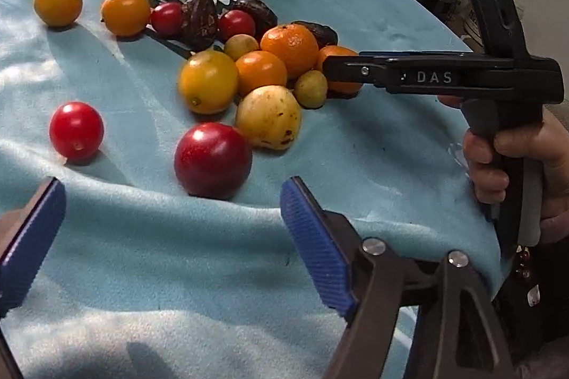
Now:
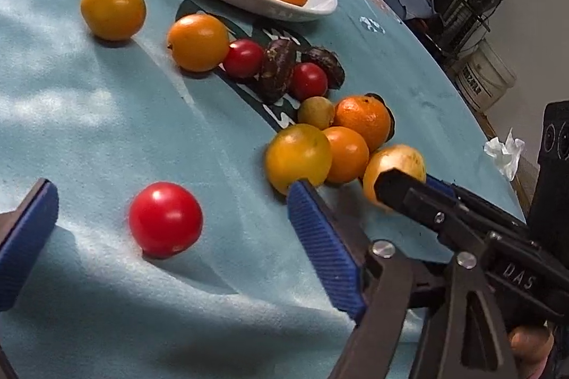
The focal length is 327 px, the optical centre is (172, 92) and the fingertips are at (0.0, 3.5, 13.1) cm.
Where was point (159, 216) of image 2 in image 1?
[66, 124]
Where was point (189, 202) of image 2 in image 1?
[90, 113]
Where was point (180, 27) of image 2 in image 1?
[107, 3]
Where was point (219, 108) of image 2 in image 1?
[147, 59]
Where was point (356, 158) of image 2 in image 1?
[269, 74]
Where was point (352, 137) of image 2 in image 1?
[267, 58]
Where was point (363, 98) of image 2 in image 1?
[282, 26]
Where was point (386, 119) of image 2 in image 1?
[309, 39]
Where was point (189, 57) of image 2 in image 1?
[118, 25]
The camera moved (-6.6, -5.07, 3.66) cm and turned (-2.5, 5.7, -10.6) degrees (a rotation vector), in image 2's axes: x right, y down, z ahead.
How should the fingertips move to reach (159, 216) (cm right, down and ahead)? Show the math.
In image 1: (66, 124)
Lens distortion: small
Without the rotation = (66, 124) rotated by (2.5, -5.7, 10.6) degrees = (26, 87)
Disparity in x = 26 - 159 = -133 px
Pixels from centre = 26 - 172 = -146 px
Depth = (focal length × move right - pixels from centre × move ahead) / disparity = (327 × (-6.6) - (-146) × 3.66) / (-133) = (-2158.2 - (-534.36)) / (-133) = -1623.84 / (-133) = 12.2 cm
Right of the camera ≈ -0.5 cm
Down from the camera ≈ 4.9 cm
Offset = (right, down, depth) - fingertips = (-0.5, 4.9, 12.2) - (0.0, 3.5, 13.1) = (-0.5, 1.4, -0.9) cm
Between the fingers? maybe
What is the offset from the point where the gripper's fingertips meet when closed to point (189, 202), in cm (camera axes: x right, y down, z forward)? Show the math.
In image 1: (90, 113)
Lens distortion: small
Without the rotation = (90, 113) rotated by (2.5, -5.7, 10.6) degrees = (53, 80)
Disparity in x = 53 - 189 = -136 px
Pixels from centre = 53 - 172 = -119 px
Depth = (focal length × move right - pixels from centre × move ahead) / disparity = (327 × (-6.6) - (-119) × 3.66) / (-136) = (-2158.2 - (-435.54)) / (-136) = -1722.66 / (-136) = 12.7 cm
Right of the camera ≈ 0.7 cm
Down from the camera ≈ 4.4 cm
Offset = (right, down, depth) - fingertips = (0.7, 4.4, 12.7) - (0.0, 3.5, 13.1) = (0.7, 0.9, -0.4) cm
Between the fingers? yes
